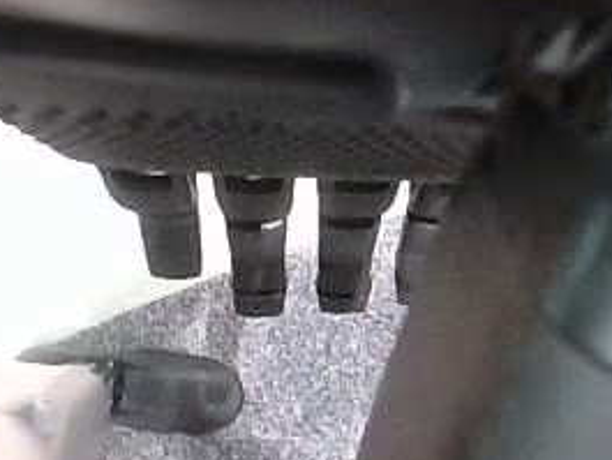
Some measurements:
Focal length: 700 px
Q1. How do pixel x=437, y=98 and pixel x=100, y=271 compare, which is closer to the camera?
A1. From the camera's viewpoint, the closer of pixel x=437, y=98 and pixel x=100, y=271 is pixel x=437, y=98.

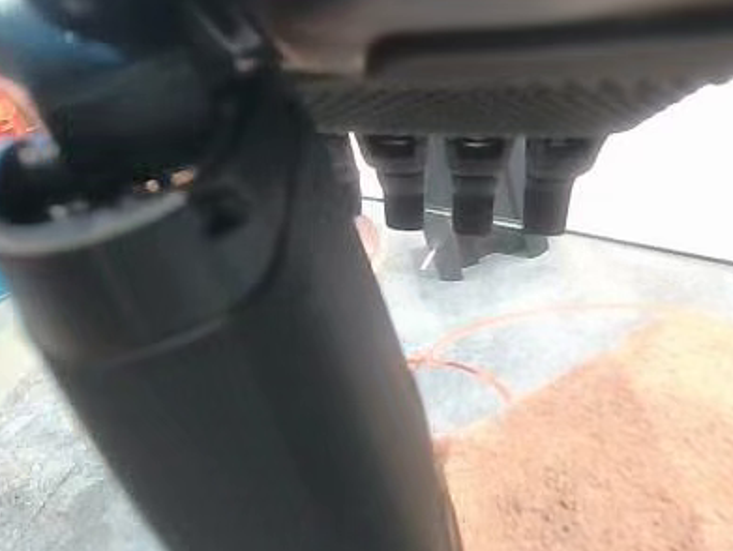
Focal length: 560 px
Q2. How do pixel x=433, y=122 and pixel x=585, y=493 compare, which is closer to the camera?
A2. From the camera's viewpoint, the closer of pixel x=433, y=122 and pixel x=585, y=493 is pixel x=433, y=122.

